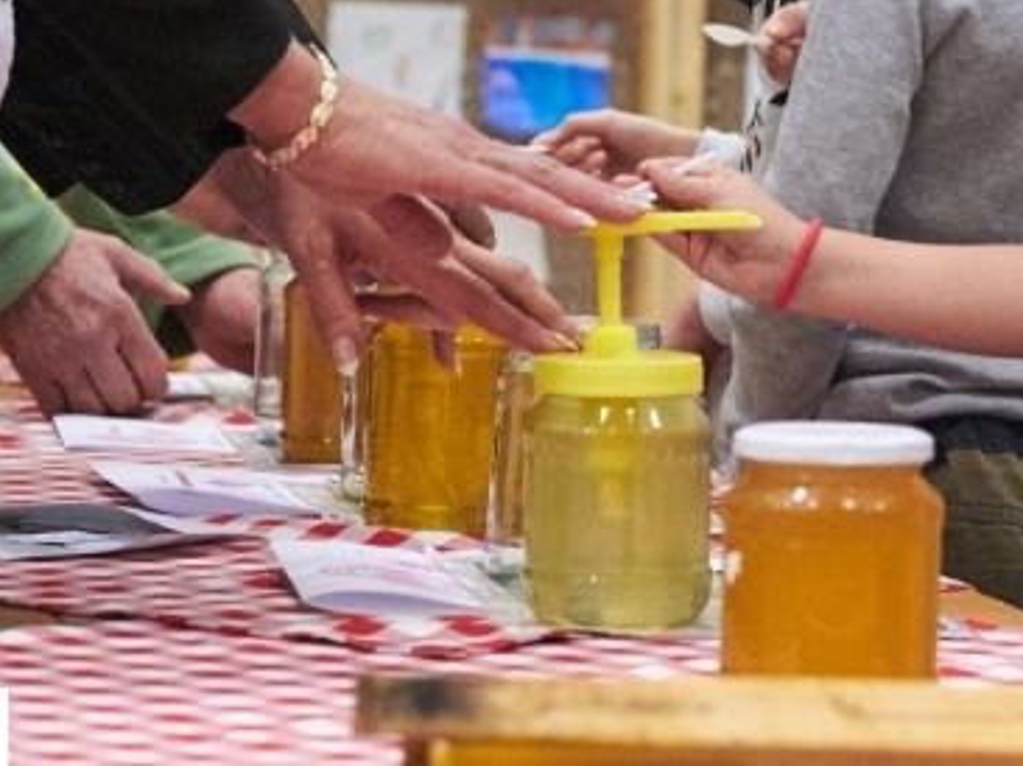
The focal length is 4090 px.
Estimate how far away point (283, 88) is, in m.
1.926
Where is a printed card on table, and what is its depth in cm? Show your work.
Position in the image: (225, 490)
Edges: (96, 473), (356, 510)
Size in pixels = √((356 − 96)² + (510 − 473)²) = 263 px
Real size ≈ 14.8 cm
Distance = focal length × real size / size in pixels = 4090 × 14.8 / 263 = 230.2 cm
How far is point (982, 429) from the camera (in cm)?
254.0
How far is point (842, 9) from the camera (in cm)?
255.5
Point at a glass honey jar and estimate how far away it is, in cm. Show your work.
Position in the image: (831, 554)
Edges: (831, 423), (837, 677)
Size in pixels = √((837 − 831)² + (677 − 423)²) = 254 px
Real size ≈ 10.6 cm
Distance = focal length × real size / size in pixels = 4090 × 10.6 / 254 = 170.7 cm
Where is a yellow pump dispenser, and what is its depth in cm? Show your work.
Position in the image: (619, 465)
Edges: (602, 627), (647, 213)
Size in pixels = √((647 − 602)² + (627 − 213)²) = 416 px
Real size ≈ 19.3 cm
Distance = focal length × real size / size in pixels = 4090 × 19.3 / 416 = 189.8 cm
